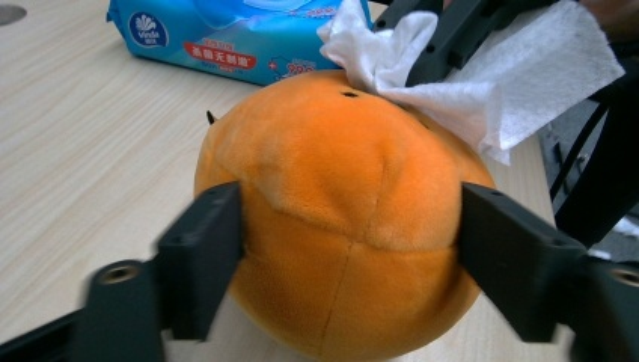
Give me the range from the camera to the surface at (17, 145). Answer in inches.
Approximately 8.4 inches.
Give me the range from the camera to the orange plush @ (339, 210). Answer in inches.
Approximately 3.1 inches.
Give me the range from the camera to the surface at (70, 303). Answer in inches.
Approximately 6.1 inches.
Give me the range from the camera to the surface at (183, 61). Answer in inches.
Approximately 10.8 inches.
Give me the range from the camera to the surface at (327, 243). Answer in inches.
Approximately 3.1 inches.
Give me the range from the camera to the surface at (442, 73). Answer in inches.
Approximately 4.5 inches.
